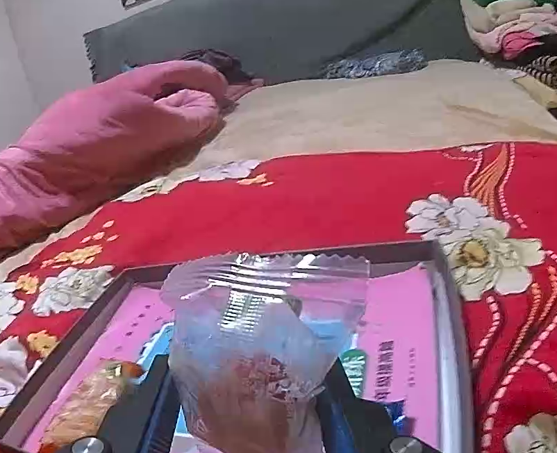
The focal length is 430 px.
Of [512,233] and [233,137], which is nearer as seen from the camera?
[512,233]

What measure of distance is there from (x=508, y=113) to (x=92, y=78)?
2.296 metres

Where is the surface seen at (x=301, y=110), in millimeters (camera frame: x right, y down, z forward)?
(68, -327, 1177)

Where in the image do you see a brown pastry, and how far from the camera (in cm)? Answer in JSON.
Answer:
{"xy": [254, 361], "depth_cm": 8.7}

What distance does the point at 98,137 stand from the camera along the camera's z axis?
0.800m

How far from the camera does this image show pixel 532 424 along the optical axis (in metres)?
0.186

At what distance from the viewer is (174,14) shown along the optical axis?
2.080 m

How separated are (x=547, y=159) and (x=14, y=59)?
3.141 metres

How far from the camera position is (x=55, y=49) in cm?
241.3

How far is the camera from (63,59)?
95.76 inches

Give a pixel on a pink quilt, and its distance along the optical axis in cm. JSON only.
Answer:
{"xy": [60, 174], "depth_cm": 76.7}

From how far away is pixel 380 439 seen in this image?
0.079 meters

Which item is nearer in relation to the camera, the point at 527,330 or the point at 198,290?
the point at 198,290

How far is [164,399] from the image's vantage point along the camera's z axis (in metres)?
0.093

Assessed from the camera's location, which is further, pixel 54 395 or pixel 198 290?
pixel 54 395

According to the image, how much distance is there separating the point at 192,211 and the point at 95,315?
24.7 cm

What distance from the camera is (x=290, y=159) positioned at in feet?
2.280

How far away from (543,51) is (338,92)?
79.2cm

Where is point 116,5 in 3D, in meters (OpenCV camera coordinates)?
(-0.962, -1.373, 2.231)
